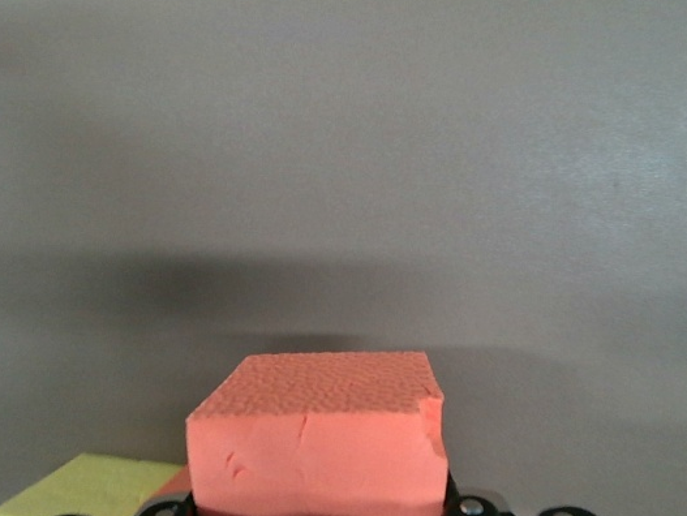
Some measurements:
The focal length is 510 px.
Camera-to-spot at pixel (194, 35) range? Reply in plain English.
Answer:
That's 0.235 m.
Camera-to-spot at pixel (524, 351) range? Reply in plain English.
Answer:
That's 0.216 m.
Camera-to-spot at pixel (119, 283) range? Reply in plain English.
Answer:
That's 0.250 m.
